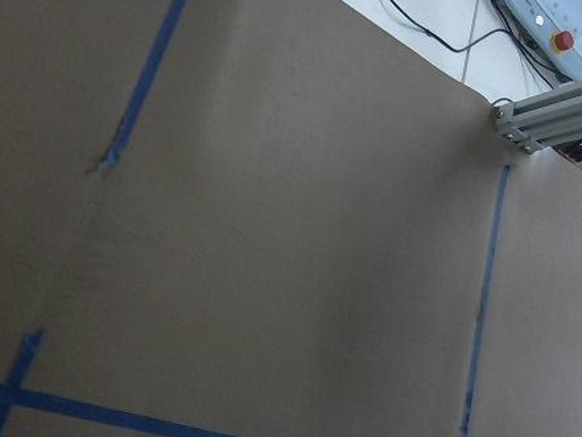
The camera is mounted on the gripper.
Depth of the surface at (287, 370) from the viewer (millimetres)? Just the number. 491
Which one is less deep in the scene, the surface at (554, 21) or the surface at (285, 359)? surface at (285, 359)
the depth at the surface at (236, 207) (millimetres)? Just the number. 485
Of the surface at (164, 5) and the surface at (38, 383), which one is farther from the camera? surface at (164, 5)
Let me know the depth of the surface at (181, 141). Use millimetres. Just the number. 466
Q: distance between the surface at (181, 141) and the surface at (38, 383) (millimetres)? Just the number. 189
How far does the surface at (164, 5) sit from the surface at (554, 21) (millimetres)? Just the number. 674
